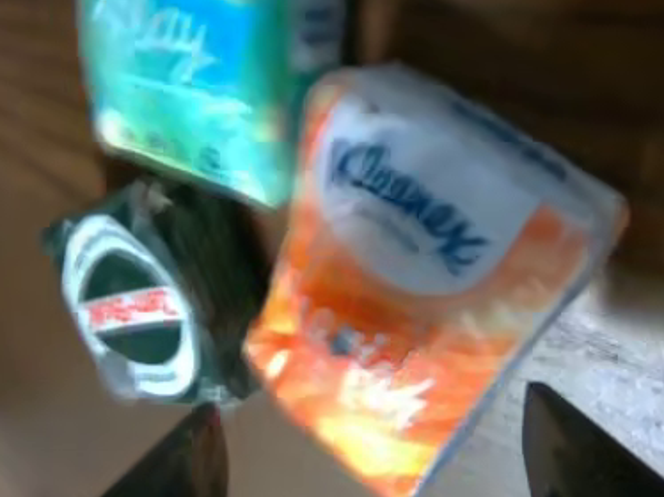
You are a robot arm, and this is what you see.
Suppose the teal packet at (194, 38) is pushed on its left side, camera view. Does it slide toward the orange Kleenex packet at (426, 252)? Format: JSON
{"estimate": "yes"}

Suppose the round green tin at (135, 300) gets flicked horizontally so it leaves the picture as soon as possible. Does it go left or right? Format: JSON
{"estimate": "left"}

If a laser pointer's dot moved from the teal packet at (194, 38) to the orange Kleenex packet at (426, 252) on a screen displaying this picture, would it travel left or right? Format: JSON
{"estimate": "right"}

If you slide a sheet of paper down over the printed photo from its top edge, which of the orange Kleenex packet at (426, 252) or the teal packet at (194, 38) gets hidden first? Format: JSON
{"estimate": "the teal packet"}

